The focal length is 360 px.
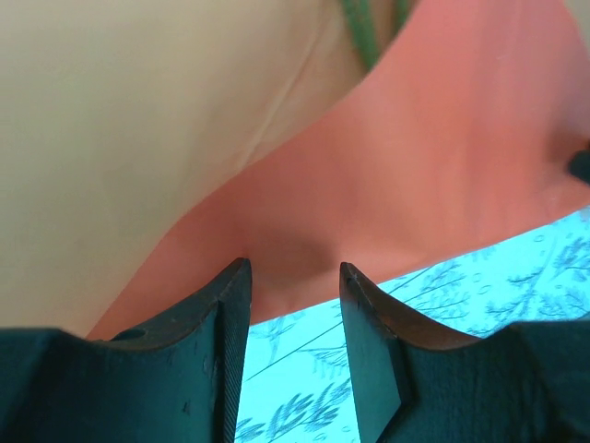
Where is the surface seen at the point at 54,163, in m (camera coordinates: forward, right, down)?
(0.125, -0.083, -0.020)

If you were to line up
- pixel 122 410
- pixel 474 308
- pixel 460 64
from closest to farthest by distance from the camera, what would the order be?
1. pixel 122 410
2. pixel 460 64
3. pixel 474 308

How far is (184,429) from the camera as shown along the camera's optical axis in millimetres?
72

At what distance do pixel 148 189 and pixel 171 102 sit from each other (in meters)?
0.034

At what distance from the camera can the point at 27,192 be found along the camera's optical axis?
4.84 inches

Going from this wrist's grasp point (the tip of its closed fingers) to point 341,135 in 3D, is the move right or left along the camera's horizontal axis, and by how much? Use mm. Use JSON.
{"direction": "right", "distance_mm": 22}

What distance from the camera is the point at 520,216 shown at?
0.226 meters

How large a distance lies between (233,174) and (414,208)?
0.098m

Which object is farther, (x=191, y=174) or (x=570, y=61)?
(x=570, y=61)

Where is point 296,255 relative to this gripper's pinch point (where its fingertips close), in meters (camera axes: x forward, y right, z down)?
(0.017, 0.001, -0.004)

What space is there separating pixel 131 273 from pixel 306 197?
0.261 feet

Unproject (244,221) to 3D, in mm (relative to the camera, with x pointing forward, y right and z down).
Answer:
(154, -20, 0)

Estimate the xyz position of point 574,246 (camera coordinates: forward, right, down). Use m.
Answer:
(0.253, 0.201, 0.017)

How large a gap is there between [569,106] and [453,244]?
127 millimetres

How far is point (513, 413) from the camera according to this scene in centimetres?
3.8

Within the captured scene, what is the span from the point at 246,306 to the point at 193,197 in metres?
0.049

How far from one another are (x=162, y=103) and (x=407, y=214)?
0.128 metres

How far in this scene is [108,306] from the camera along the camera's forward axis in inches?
5.41

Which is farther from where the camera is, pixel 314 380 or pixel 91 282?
pixel 314 380

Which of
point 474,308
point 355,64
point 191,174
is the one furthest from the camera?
point 474,308

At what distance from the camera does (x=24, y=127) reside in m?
0.120

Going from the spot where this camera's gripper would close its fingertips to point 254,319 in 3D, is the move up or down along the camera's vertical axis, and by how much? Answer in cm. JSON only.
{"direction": "down", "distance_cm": 2.5}

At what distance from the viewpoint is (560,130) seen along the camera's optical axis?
0.231 m

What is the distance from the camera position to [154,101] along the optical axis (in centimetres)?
13.5

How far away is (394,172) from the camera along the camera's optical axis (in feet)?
0.599

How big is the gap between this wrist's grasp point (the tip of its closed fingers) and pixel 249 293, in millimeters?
23
